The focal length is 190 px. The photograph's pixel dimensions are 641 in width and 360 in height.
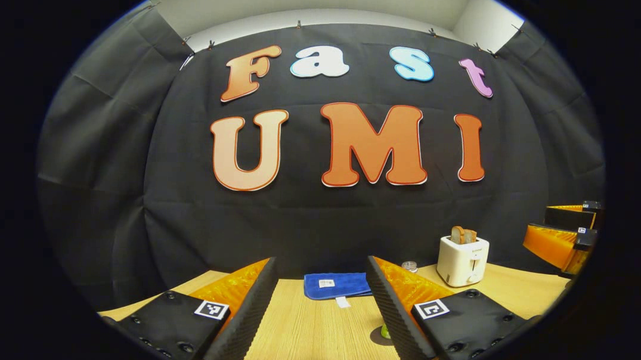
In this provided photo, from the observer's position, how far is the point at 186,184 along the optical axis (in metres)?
0.61

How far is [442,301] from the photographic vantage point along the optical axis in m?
0.06

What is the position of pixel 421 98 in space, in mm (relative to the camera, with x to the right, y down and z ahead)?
(388, -356, 599)

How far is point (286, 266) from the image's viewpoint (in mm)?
640

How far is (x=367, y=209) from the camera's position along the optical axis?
1.993ft

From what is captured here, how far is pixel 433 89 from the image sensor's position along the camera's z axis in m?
0.59

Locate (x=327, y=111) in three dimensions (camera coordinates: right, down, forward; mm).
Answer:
(25, -273, 626)

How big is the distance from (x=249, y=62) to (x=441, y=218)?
1038 millimetres

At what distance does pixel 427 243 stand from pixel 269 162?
0.65 m

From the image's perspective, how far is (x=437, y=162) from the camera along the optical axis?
1.841 feet

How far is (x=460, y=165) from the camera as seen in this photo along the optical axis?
1.786 ft

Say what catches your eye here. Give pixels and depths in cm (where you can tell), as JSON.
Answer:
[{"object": "toaster", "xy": [463, 258], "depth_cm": 38.7}, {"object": "table", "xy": [319, 332]}, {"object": "blue cloth", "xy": [336, 285], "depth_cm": 54.7}]

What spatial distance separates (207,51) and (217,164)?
720 millimetres

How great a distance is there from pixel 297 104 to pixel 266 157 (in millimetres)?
246

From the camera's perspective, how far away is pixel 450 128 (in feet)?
1.83
